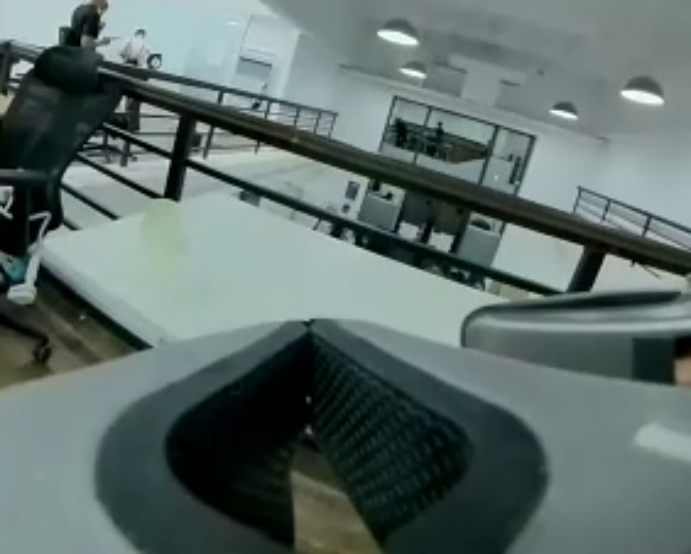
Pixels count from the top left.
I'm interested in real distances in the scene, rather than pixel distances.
How far would I have to move to get from point (35,72) to point (160,263) in a straight line? -> 124.3 cm
Can you estimate how far point (417,219) is from point (50,116)? -> 826.4 cm
More than 200 cm between the camera and point (50,116)? -> No
